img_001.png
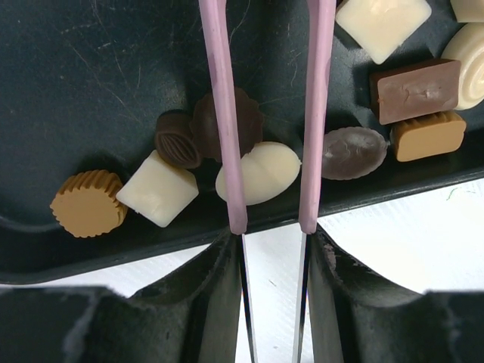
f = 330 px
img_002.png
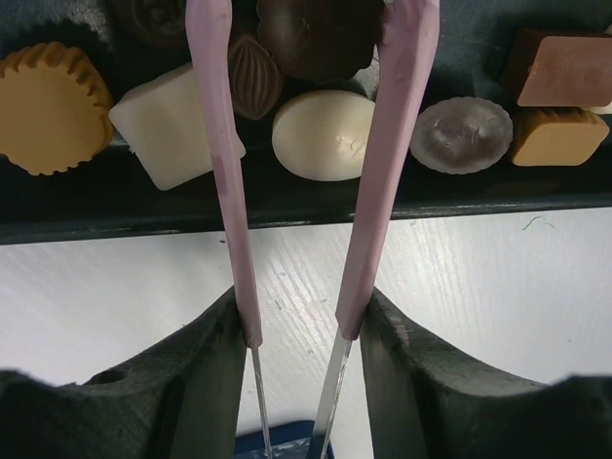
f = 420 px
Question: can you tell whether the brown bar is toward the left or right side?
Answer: right

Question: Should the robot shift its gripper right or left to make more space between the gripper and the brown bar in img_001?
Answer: left

